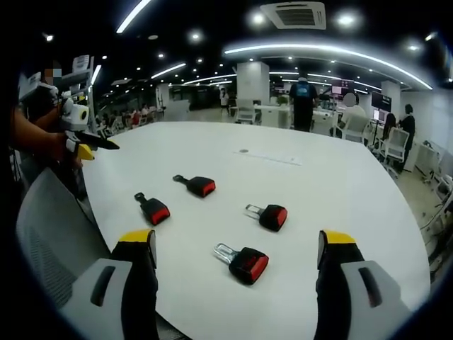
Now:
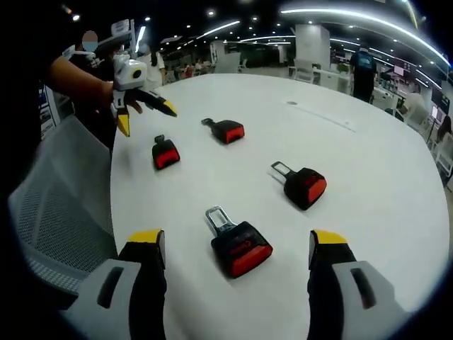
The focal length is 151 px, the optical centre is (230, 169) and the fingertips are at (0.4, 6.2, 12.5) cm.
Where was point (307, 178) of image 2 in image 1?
[273, 211]
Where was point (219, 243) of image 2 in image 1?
[235, 263]
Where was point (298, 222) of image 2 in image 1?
[275, 240]
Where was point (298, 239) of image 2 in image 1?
[280, 251]
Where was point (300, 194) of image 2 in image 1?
[272, 222]
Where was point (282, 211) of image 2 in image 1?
[263, 236]
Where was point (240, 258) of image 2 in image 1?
[252, 268]
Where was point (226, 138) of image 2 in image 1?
[202, 193]
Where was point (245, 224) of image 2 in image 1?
[246, 248]
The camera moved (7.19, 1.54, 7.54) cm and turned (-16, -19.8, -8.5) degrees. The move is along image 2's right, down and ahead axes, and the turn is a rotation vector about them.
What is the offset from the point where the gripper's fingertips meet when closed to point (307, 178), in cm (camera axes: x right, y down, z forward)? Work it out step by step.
Same point in image 1: (273, 211)
Lens distortion: too large to triangulate
Depth by eye ≈ 18.0 cm
Right of the camera ≈ 10.1 cm
Down from the camera ≈ 1.2 cm
From the fingertips = (right, down, depth) − fingertips = (10.1, 1.2, 18.0) − (0.4, 6.2, 12.5) = (9.7, -5.0, 5.5) cm
Between the fingers? no
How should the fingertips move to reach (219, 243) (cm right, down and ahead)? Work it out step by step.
Same point in image 1: (235, 263)
Lens distortion: large, but it mostly cancels out here
Corrected for the turn = (235, 263) rotated by (16, 19.8, 8.5) degrees = (276, 219)
Disparity in x = 276 − 219 = 57 px
Pixels from centre = 276 − 230 = 46 px
Depth = (focal length × move right − pixels from centre × move ahead) ÷ disparity = (151 × 7.19 − 46 × 7.54) ÷ 57 = (1085.69 − 346.84) ÷ 57 = 738.85 ÷ 57 = 13.0 cm
Right of the camera ≈ -1.0 cm
Down from the camera ≈ 7.0 cm
From the fingertips = (right, down, depth) − fingertips = (-1.0, 7.0, 13.0) − (0.4, 6.2, 12.5) = (-1.4, 0.8, 0.5) cm
Between the fingers? yes
